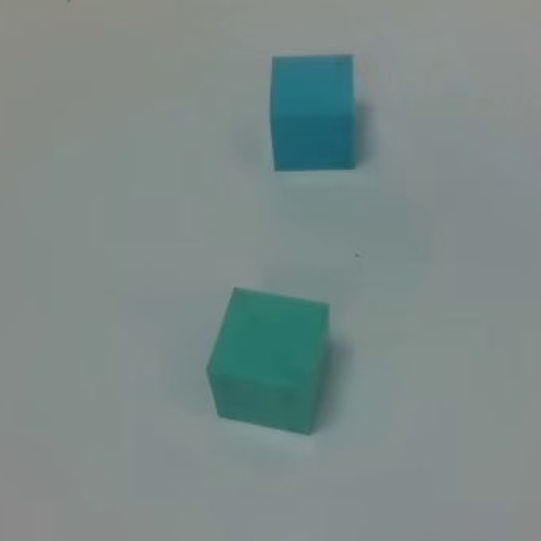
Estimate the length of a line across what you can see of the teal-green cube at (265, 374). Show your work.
True size ≈ 5.3 cm
Endpoints: (256, 423), (281, 296)
Size in pixels = √((281 - 256)² + (423 - 296)²) = 129 px
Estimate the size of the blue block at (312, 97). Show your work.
True size ≈ 5.4 cm
Endpoints: (311, 58), (314, 169)
Size in pixels = √((314 - 311)² + (169 - 58)²) = 111 px
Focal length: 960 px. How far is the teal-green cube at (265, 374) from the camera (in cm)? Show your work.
Depth = focal length · true size / size in pixels = 960 · 5.3 / 129 = 39.4 cm
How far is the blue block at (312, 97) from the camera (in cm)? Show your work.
Depth = focal length · true size / size in pixels = 960 · 5.4 / 111 = 46.7 cm
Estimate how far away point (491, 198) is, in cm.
46.7
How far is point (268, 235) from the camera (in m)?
0.459
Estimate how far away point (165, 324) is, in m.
0.429
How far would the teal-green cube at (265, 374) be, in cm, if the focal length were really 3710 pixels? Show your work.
Depth = focal length · true size / size in pixels = 3710 · 5.3 / 129 = 152.4 cm
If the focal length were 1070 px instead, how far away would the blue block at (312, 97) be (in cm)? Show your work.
Depth = focal length · true size / size in pixels = 1070 · 5.4 / 111 = 52.1 cm
